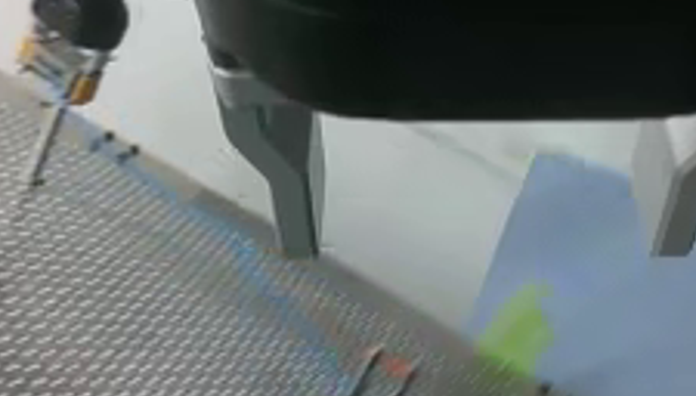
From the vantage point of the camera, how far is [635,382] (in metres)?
1.151

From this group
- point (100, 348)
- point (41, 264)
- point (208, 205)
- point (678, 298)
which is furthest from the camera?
point (678, 298)

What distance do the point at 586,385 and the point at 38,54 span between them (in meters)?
0.740

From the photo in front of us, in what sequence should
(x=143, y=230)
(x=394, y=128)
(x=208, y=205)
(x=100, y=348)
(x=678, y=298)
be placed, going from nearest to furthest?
(x=100, y=348)
(x=143, y=230)
(x=208, y=205)
(x=678, y=298)
(x=394, y=128)

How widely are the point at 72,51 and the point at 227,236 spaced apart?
0.252m

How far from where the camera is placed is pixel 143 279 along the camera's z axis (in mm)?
812

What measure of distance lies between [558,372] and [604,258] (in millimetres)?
208

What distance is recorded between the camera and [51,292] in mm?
744

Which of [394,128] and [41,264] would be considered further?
[394,128]

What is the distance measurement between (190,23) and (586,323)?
718 mm

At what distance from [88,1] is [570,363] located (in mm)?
732

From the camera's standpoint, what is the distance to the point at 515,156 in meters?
1.410

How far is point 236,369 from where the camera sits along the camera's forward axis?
767mm

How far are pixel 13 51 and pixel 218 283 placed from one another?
0.818 metres

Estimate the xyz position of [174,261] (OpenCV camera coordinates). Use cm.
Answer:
(-15.5, 5.7, 85.7)

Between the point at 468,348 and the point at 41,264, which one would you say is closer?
the point at 41,264

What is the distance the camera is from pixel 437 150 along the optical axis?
1.393 metres

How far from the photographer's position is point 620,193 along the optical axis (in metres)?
1.358

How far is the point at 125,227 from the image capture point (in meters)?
0.868

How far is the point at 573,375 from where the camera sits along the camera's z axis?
1147 mm

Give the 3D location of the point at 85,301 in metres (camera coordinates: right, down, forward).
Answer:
(-0.205, 0.081, 0.753)

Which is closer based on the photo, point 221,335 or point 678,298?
point 221,335

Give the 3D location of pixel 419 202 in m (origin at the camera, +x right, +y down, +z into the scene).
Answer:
(0.108, 0.007, 1.418)
